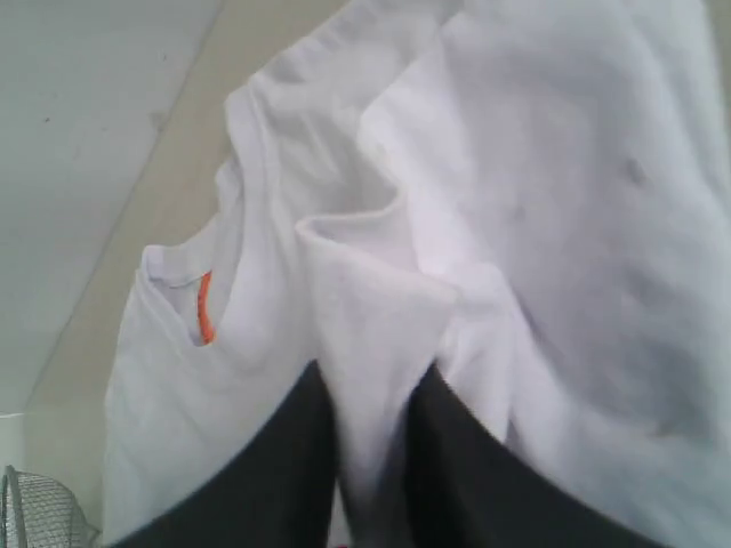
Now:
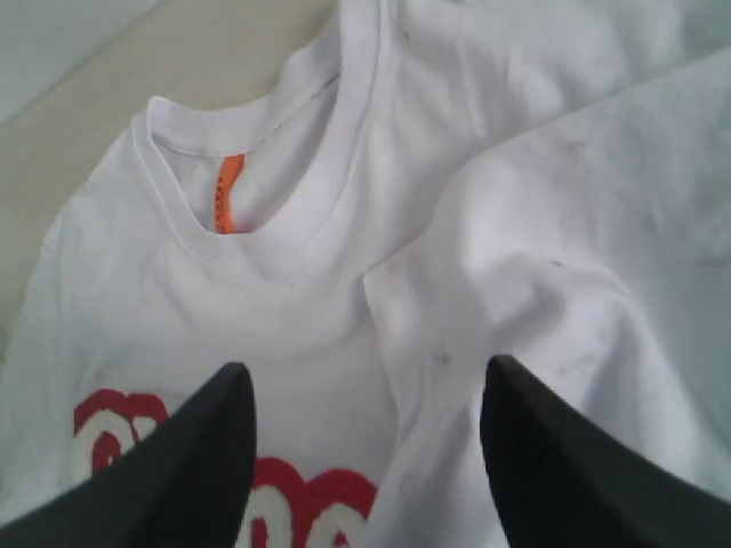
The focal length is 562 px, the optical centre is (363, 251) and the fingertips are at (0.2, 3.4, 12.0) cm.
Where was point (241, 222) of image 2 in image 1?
[217, 327]
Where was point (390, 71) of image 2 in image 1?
[273, 155]
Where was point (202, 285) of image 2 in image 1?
[204, 399]
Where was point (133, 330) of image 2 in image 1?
[168, 462]
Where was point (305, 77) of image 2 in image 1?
[229, 185]
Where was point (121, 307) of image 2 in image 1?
[159, 443]
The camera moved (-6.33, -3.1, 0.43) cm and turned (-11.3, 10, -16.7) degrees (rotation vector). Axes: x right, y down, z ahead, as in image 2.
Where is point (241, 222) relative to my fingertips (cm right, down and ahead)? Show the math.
Same point in image 1: (217, 327)
Lens distortion: small
Corrected for the turn = (217, 327) rotated by (11.3, -10, 16.7) degrees = (107, 155)
Disparity in x = 107 - 241 = -134 px
Pixels from centre = 107 - 363 = -256 px
Depth = (focal length * move right - pixels from centre * move ahead) / disparity = (562 * (-6.33) - (-256) * 0.43) / (-134) = (-3557.46 - (-110.08)) / (-134) = -3447.38 / (-134) = 25.7 cm
Right of the camera = (x - centre x) * depth / focal length = (241 - 363) * 25.7 / 562 = -5.6 cm
Down from the camera = (y - centre y) * depth / focal length = (222 - 251) * 25.7 / 562 = -1.3 cm
Offset = (right, down, depth) - fingertips = (-5.6, -1.3, 25.7) - (0.2, 3.4, 12.0) = (-5.8, -4.7, 13.7) cm
Between the fingers? no
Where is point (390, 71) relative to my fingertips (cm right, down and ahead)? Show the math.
Same point in image 1: (273, 155)
Lens distortion: small
Corrected for the turn = (273, 155) rotated by (11.3, -10, 16.7) degrees = (213, -10)
Disparity in x = 213 - 390 = -177 px
Pixels from centre = 213 - 363 = -150 px
Depth = (focal length * move right - pixels from centre * move ahead) / disparity = (562 * (-6.33) - (-150) * 0.43) / (-177) = (-3557.46 - (-64.5)) / (-177) = -3492.96 / (-177) = 19.7 cm
Right of the camera = (x - centre x) * depth / focal length = (390 - 363) * 19.7 / 562 = 0.9 cm
Down from the camera = (y - centre y) * depth / focal length = (71 - 251) * 19.7 / 562 = -6.3 cm
Offset = (right, down, depth) - fingertips = (0.9, -6.3, 19.7) - (0.2, 3.4, 12.0) = (0.7, -9.7, 7.7) cm
Between the fingers? no
